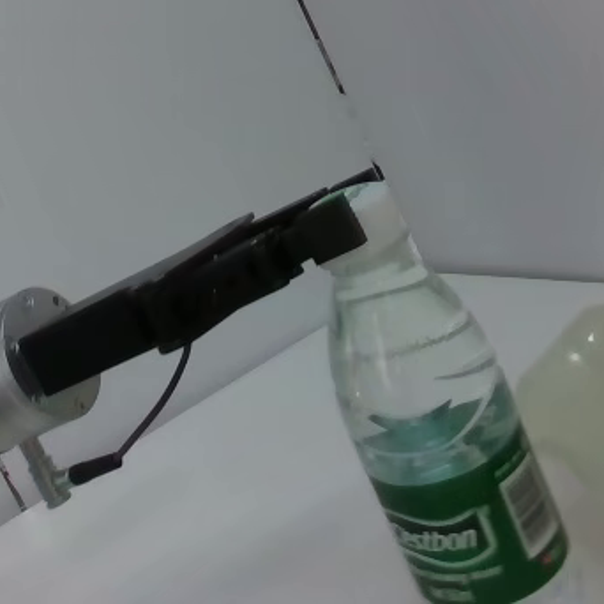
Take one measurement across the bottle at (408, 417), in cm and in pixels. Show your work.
Real span ~ 6.0 cm
Endpoints: (352, 439), (503, 380)
Apparent span = sqrt((503 - 352)**2 + (439 - 380)**2) = 162 px
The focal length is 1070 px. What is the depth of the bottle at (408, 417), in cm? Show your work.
Distance from the camera = focal length * real span / apparent span = 1070 * 6.0 / 162 = 39.6 cm
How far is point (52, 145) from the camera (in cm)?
85.6
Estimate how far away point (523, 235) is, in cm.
80.0
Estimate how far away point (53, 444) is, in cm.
86.7
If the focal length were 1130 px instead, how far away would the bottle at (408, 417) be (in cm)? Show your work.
Distance from the camera = focal length * real span / apparent span = 1130 * 6.0 / 162 = 41.9 cm
